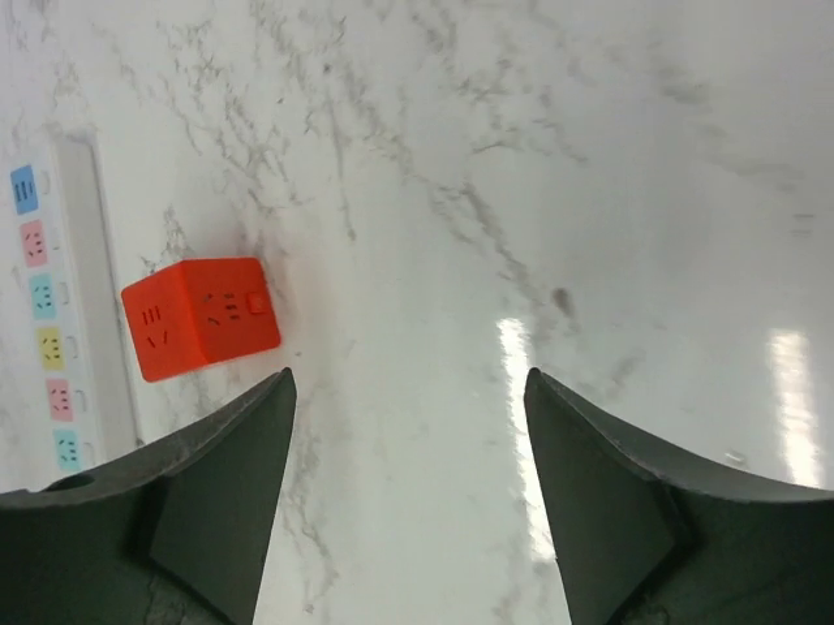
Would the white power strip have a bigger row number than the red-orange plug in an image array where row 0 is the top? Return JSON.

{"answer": "no"}

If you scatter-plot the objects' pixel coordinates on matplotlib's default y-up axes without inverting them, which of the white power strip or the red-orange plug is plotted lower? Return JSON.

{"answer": "the white power strip"}

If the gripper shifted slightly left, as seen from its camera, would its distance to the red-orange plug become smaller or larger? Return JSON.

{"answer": "smaller"}

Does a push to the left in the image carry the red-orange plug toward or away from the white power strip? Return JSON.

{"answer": "toward"}

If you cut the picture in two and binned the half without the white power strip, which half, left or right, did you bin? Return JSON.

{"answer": "right"}

